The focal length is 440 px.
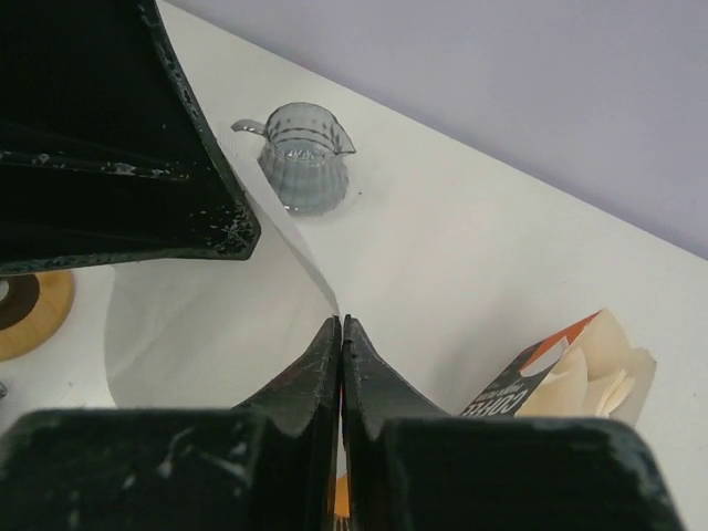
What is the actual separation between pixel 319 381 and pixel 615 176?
56.8cm

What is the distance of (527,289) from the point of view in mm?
499

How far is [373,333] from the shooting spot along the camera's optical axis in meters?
0.449

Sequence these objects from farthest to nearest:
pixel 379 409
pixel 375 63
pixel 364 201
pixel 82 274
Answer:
pixel 375 63
pixel 364 201
pixel 82 274
pixel 379 409

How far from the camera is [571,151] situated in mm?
530

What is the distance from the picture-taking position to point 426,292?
47.8 cm

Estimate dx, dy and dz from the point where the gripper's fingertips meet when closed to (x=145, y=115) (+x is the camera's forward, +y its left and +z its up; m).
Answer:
(-0.053, 0.043, 0.054)

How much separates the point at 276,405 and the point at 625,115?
0.534 m

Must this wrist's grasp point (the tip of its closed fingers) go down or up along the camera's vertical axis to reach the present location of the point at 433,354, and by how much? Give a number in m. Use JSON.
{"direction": "down", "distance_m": 0.068}

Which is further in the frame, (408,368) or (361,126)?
(361,126)

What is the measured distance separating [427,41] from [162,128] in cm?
48.4

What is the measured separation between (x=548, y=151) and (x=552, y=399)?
0.338 metres

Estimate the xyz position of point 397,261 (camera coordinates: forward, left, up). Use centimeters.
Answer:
(49.0, -4.9, 0.9)

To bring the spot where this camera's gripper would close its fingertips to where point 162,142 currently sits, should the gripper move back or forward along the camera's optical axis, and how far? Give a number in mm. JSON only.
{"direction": "back", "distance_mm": 48}

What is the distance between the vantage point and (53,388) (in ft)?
1.255

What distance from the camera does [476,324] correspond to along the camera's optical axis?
0.470m

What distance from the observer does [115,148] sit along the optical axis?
3.79 inches

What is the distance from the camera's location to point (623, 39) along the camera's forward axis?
412mm

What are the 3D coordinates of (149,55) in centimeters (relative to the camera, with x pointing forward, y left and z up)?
(8.9, 4.3, 4.4)

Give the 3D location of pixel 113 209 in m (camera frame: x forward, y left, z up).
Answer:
(0.103, 0.058, 0.014)

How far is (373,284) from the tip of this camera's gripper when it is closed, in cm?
32.5

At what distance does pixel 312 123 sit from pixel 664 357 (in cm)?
47.4

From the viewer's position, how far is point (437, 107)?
57.1 cm

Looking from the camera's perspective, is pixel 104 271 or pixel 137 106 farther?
pixel 104 271

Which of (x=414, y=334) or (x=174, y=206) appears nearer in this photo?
(x=174, y=206)

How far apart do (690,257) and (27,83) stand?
689 millimetres

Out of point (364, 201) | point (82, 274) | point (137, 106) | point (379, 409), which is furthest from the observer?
point (364, 201)
